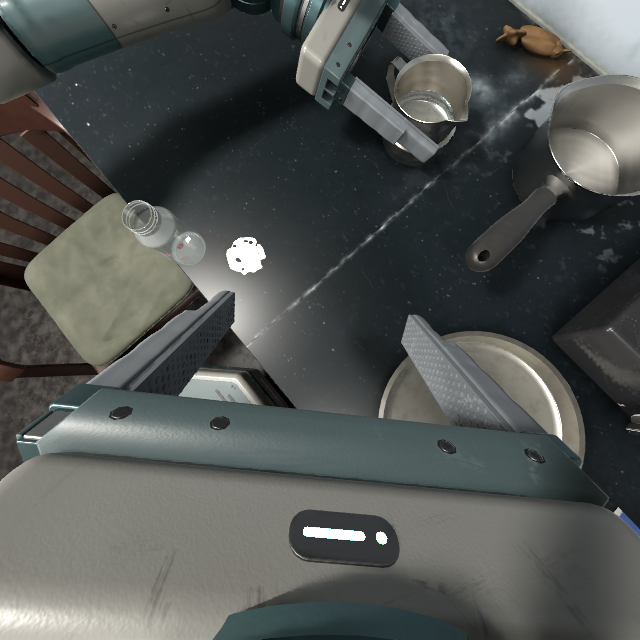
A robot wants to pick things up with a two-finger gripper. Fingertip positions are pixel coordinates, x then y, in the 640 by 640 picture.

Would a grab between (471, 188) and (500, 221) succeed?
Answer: No

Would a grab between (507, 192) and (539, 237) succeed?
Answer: Yes

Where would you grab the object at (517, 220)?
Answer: [[507, 201], [536, 233]]

